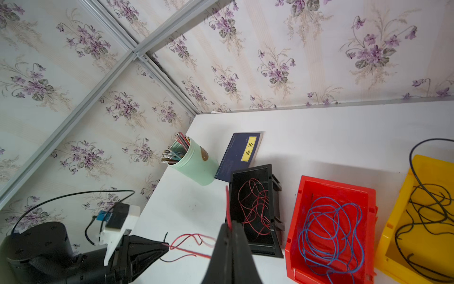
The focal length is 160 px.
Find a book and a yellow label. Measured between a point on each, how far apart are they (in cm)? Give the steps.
Book: pixel (240, 153), depth ≈ 56.3 cm
Yellow label: pixel (251, 141), depth ≈ 56.2 cm
Offset across the image ≈ 5.5 cm
Depth offset = 56.3 − 56.2 = 0.1 cm
Total distance = √(offset across the image² + depth offset²) = √(5.5² + 0.1²) = 5.5 cm
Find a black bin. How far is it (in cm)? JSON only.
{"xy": [264, 245], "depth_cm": 34.1}
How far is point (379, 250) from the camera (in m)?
0.241
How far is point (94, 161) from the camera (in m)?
0.617
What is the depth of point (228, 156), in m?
0.586
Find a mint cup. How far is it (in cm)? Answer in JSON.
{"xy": [197, 166], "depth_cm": 51.7}
